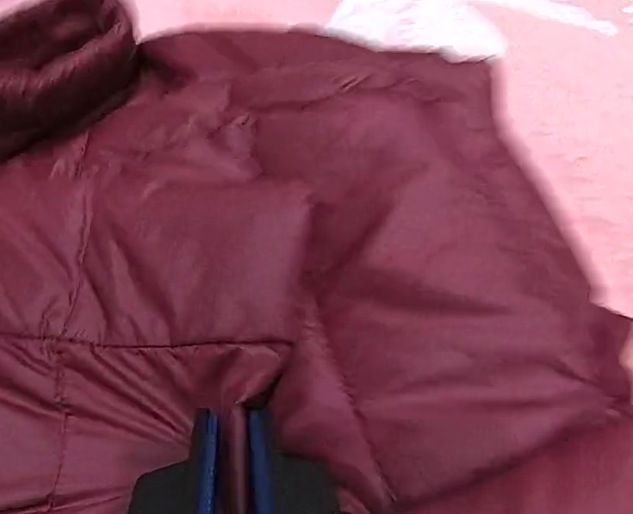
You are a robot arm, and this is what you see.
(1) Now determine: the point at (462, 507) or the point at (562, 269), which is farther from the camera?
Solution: The point at (562, 269)
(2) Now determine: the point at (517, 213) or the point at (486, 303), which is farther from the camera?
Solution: The point at (517, 213)
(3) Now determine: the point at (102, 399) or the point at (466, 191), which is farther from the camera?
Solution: The point at (466, 191)
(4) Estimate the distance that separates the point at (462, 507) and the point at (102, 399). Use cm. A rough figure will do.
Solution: 8 cm
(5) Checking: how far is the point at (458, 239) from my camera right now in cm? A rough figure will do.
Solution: 13 cm
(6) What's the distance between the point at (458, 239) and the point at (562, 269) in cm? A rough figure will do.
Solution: 3 cm
